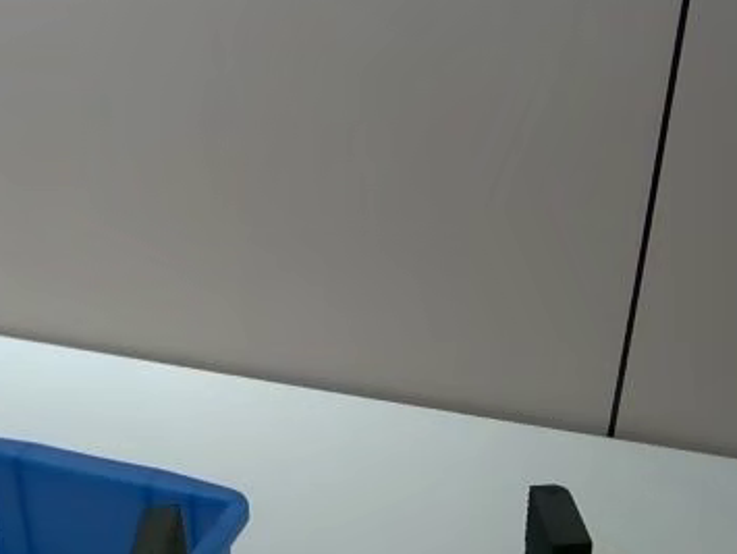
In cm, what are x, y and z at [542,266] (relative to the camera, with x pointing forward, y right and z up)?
(54.7, 11.5, 0.6)

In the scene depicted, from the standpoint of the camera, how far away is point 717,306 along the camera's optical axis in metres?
0.524

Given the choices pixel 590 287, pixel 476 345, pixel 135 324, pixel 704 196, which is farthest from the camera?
pixel 135 324

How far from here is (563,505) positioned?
0.159 meters

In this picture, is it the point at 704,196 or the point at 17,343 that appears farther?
the point at 17,343

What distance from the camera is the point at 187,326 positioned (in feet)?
2.091

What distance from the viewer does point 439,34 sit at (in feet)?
1.698

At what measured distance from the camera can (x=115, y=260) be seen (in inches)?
24.96

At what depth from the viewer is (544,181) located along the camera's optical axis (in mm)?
529

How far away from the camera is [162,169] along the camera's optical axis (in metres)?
0.598

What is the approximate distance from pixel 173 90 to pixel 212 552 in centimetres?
35.2

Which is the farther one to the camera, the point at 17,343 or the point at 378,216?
the point at 17,343

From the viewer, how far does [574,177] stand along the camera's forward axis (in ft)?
1.715

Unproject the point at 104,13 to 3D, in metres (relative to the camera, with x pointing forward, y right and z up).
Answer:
(0.572, -0.185, 0.185)

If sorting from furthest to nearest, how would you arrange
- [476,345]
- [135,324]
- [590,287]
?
1. [135,324]
2. [476,345]
3. [590,287]

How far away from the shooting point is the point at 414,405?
23.89 inches

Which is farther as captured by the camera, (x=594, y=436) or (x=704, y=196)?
(x=594, y=436)

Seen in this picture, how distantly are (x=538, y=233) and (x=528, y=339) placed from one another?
2.99 inches

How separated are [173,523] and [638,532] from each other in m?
0.385

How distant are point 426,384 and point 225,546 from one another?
0.913 ft

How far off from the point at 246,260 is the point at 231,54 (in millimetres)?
147

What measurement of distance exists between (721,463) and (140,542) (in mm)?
480

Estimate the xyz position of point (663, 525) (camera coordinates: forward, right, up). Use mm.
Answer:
(478, 172, -146)
